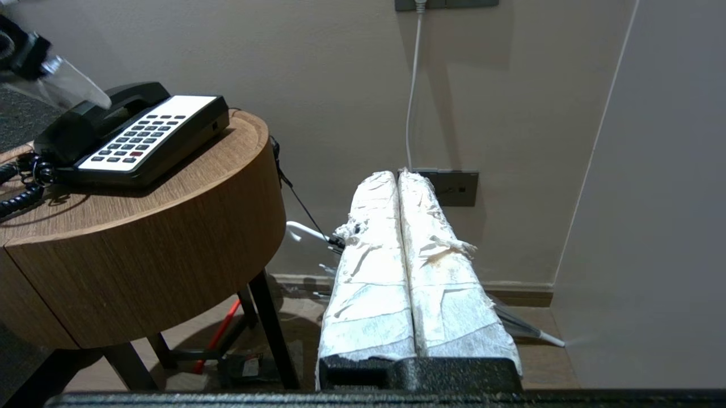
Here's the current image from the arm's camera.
By my estimate, the umbrella at (527, 328) is 88.7 cm from the camera.
Straight-line distance, the point at (157, 232) to the umbrella at (527, 328): 84.1 cm.
Relative to the camera, the point at (426, 106) sits at a depth of 71.9 cm.
Of the point at (157, 232) and the point at (269, 359), the one in front from the camera's view is the point at (157, 232).
The image puts the point at (669, 221) at a depth of 50.3 cm.
Along the camera's viewing axis, the point at (678, 266) is 48.6 cm out.
The distance from the point at (678, 266) to the point at (391, 79) is 53.5 cm.
distance from the point at (269, 359) to the point at (669, 221) is roughly 86.8 cm
